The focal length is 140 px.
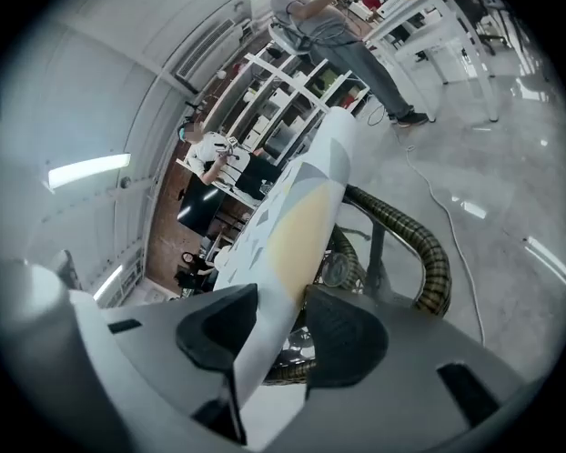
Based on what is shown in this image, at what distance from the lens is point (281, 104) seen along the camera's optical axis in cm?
154.4

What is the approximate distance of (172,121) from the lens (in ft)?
5.89

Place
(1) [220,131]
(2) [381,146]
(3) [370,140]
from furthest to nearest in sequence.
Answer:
(1) [220,131] > (3) [370,140] > (2) [381,146]

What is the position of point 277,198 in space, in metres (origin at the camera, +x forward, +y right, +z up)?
(0.415, -0.015, 0.086)

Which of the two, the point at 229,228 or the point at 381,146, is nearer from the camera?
the point at 381,146

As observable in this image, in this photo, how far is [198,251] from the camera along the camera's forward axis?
3050mm

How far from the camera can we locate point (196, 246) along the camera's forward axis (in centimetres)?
310.8

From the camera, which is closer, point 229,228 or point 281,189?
point 281,189

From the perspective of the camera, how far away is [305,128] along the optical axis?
1767 millimetres

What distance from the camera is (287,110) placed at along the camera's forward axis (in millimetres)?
1992

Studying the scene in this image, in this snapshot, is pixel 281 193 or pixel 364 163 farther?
pixel 364 163

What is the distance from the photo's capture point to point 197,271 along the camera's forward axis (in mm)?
2203

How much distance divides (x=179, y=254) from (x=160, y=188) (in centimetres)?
177.6

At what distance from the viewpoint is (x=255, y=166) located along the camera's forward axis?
4.143 ft

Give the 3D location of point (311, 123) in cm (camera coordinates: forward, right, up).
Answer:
(174.4, 44.5, 156.5)

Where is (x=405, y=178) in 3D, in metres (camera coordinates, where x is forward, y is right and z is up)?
(0.699, 0.813, 0.305)

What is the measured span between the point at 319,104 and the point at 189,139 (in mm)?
1832

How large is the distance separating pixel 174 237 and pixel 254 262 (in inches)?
148.25

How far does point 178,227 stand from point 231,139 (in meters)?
2.86

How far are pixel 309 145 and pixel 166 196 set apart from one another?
312.8 centimetres

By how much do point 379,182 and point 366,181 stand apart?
0.14m

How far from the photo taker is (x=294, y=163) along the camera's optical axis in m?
0.49

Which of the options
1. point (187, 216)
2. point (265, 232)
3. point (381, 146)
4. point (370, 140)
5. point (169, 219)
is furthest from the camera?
point (169, 219)
